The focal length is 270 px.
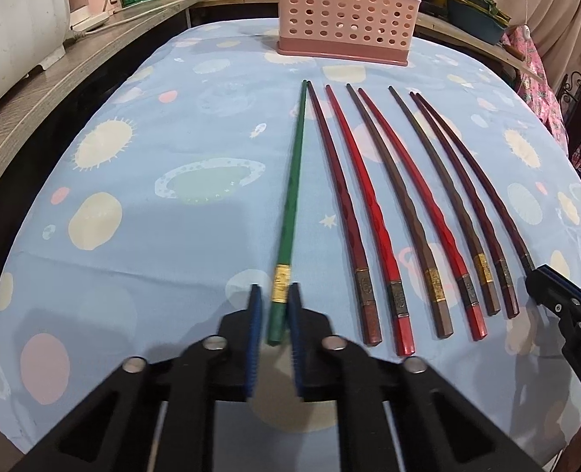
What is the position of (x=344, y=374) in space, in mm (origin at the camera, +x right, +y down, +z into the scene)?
(15, 39, 66)

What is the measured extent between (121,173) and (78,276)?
8.5 centimetres

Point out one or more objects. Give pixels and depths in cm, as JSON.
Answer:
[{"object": "table", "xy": [109, 288], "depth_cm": 12.4}, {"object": "pink holder", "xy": [343, 7], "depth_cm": 22.4}, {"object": "green chopstick", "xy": [293, 184], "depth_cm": 16.5}]

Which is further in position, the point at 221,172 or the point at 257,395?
the point at 221,172

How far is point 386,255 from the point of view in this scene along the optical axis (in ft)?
0.459

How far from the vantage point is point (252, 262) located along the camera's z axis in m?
0.138

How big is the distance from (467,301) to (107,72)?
437mm

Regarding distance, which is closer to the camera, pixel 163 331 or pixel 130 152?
pixel 163 331

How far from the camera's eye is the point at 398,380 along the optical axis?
6.6 centimetres

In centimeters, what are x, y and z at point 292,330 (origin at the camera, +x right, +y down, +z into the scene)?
(0.1, 3.6, 9.8)

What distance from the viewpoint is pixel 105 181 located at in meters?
0.163

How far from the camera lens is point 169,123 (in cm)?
19.7

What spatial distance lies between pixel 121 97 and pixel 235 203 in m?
0.217

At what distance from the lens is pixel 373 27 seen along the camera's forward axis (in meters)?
0.246

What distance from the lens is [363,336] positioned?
4.73 inches

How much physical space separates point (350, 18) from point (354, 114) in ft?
0.521

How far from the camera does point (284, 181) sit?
167mm

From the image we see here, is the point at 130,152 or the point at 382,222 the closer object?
the point at 382,222
